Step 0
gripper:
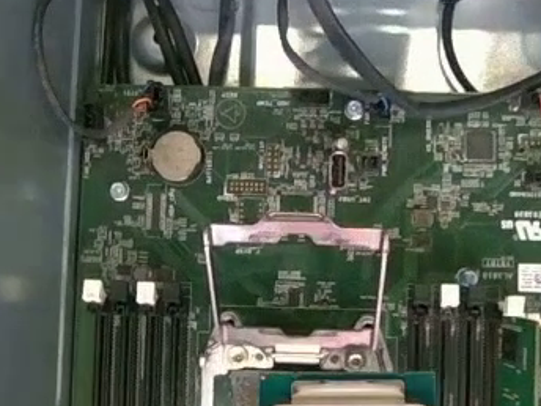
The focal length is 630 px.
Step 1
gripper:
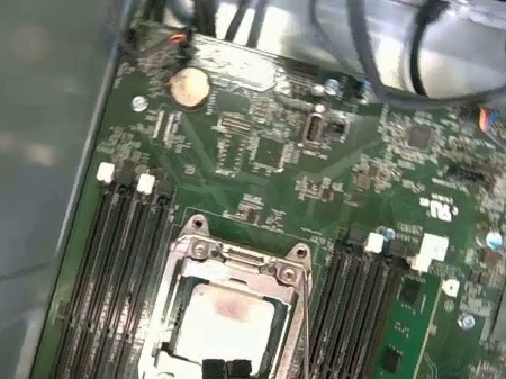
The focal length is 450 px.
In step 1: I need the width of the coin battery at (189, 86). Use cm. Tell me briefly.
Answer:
Close to 2.1 cm.
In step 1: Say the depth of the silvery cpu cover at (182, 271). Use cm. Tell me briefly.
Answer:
22.5 cm from the camera.
